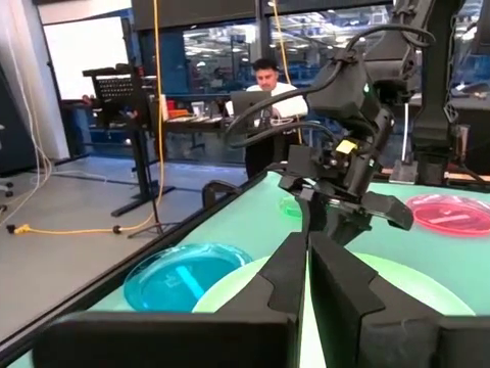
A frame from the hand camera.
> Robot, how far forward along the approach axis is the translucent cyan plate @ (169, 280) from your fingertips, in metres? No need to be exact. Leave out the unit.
0.26
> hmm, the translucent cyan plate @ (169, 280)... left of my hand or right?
left
